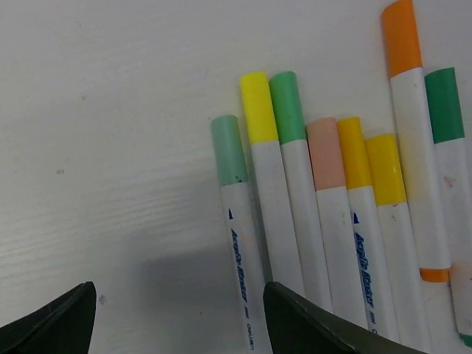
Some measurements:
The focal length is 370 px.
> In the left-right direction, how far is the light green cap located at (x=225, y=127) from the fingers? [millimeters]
Right by 21 mm.
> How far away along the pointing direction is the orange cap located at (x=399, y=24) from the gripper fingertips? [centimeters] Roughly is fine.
About 9 cm.
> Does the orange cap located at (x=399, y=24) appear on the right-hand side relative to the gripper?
Yes.
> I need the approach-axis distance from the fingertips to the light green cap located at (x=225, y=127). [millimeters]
About 59 mm.
